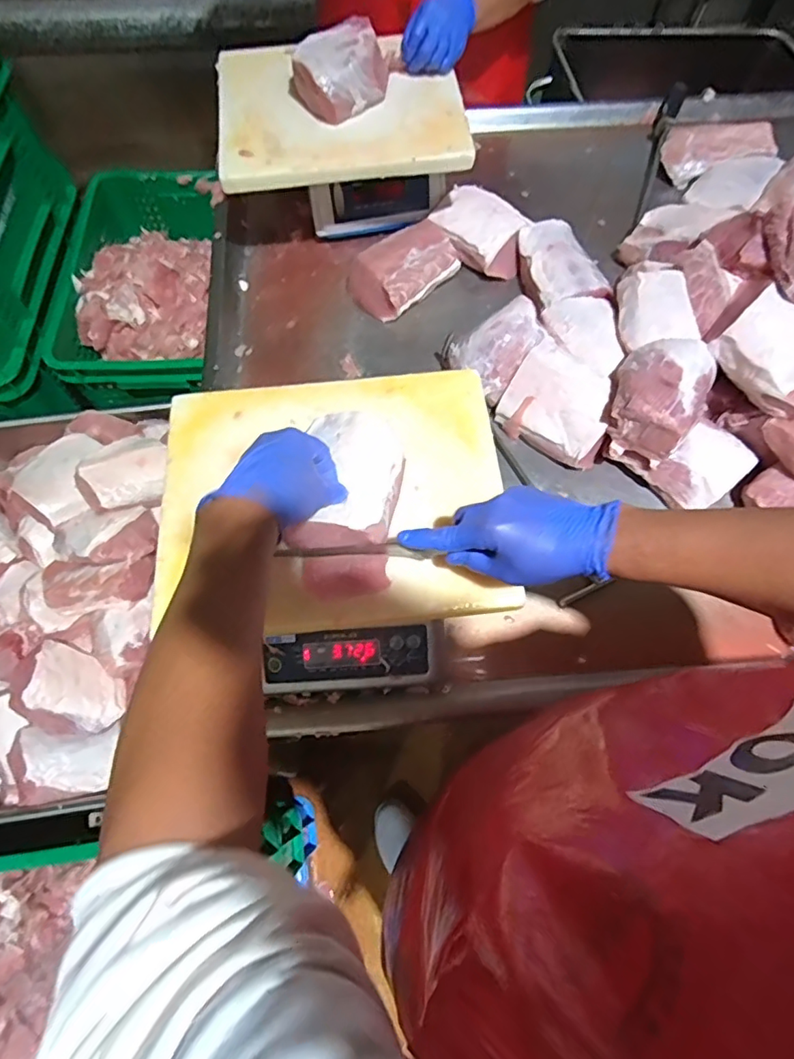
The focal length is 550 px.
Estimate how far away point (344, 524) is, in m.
0.53
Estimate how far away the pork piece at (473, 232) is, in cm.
93.2
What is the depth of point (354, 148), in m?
0.83
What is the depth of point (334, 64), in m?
0.78
